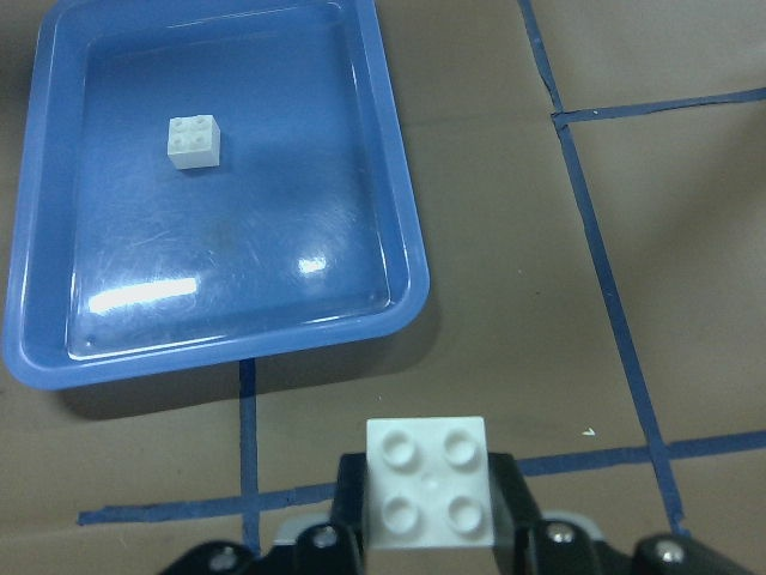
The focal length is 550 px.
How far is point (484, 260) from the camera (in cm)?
37.2
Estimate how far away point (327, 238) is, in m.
0.385
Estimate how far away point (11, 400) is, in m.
0.351
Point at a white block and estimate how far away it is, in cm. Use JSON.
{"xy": [426, 464], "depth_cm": 14.7}
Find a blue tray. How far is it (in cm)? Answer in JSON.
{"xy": [150, 268], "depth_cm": 38.3}
